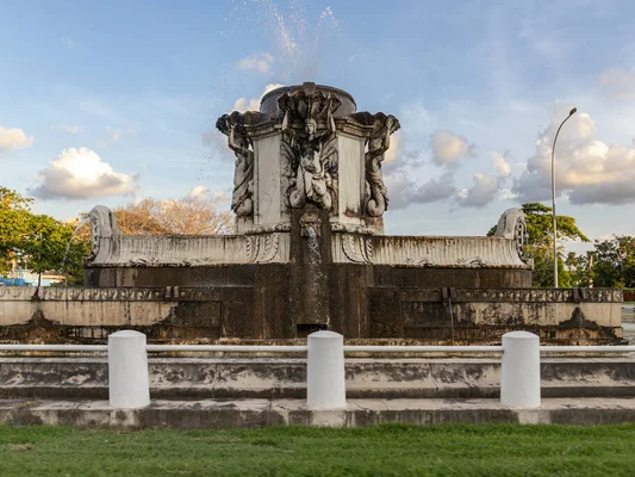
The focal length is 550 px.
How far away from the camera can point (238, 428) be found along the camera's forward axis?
5.60 m

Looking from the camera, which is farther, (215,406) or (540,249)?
(540,249)

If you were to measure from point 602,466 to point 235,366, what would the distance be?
393 cm

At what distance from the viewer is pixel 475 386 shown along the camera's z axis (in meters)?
6.36

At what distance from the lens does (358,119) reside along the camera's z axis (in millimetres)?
12436

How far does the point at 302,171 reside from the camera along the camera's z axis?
11211 mm

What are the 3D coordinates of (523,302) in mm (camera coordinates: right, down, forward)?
(4068, 1257, 10863)

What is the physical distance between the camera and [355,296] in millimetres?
10218

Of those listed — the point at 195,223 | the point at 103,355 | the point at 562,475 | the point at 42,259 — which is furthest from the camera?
the point at 195,223

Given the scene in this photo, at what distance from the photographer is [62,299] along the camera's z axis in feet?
34.8

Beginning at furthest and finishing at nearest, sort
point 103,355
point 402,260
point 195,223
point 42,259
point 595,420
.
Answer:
1. point 195,223
2. point 42,259
3. point 402,260
4. point 103,355
5. point 595,420

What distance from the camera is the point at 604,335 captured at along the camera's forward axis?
36.1ft

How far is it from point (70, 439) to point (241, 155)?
349 inches

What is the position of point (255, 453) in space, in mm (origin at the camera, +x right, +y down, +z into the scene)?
(-516, 1791, 4587)

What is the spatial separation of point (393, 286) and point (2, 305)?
25.1 ft

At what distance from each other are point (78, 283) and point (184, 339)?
3840cm

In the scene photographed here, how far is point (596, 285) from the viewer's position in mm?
50349

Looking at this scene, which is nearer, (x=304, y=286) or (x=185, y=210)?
(x=304, y=286)

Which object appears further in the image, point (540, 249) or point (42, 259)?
point (540, 249)

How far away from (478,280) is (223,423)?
779 centimetres

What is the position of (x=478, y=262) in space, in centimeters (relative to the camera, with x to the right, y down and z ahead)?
(352, 53, 1205)

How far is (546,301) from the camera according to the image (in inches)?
428

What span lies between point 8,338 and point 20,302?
711mm
